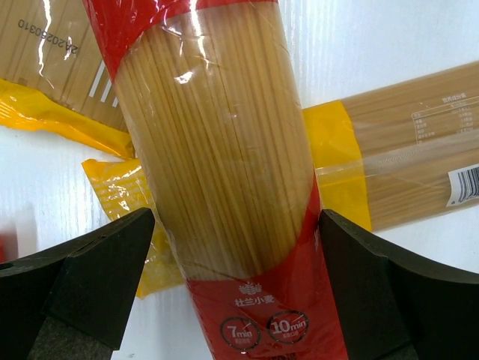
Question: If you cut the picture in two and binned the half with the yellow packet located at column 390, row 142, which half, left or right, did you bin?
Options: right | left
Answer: right

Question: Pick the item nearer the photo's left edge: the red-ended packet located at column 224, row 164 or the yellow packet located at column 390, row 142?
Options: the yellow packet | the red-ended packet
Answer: the red-ended packet

